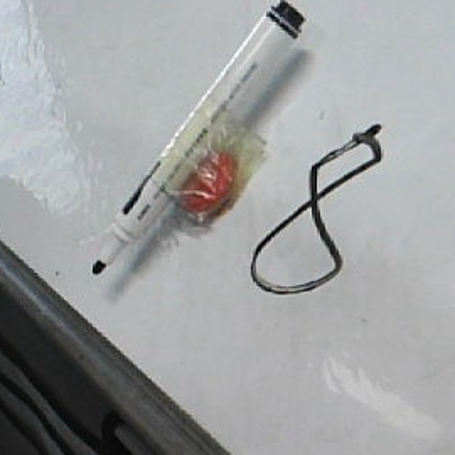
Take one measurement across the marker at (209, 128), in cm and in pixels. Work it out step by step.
Real size ≈ 14.3 cm
Edges: (105, 269), (297, 10)
Size in pixels = sqrt((297 - 105)^2 + (269 - 10)^2) = 322 px
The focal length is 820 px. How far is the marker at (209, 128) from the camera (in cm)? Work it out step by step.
Depth = focal length * real size / size in pixels = 820 * 14.3 / 322 = 36.4 cm
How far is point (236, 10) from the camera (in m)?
0.377
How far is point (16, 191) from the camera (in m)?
0.472
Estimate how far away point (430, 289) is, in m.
0.268
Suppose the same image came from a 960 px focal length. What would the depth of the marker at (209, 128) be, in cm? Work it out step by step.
Depth = focal length * real size / size in pixels = 960 * 14.3 / 322 = 42.6 cm
